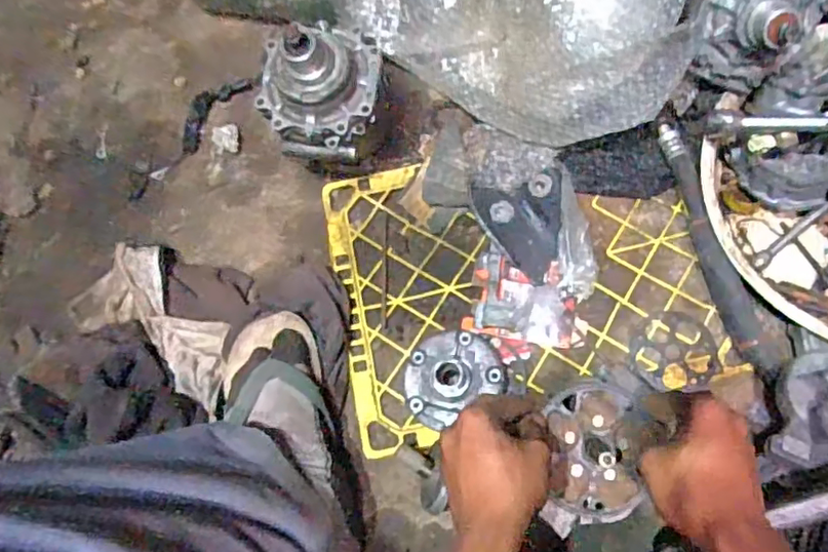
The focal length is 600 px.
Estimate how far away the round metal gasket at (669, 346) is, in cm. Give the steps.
Edges: (628, 351), (718, 351)
True size ~ 9.6 cm
Size in pixels = 718 - 628 = 90 px
Distance = focal length * true size / size in pixels = 600 * 9.6 / 90 = 64.0 cm
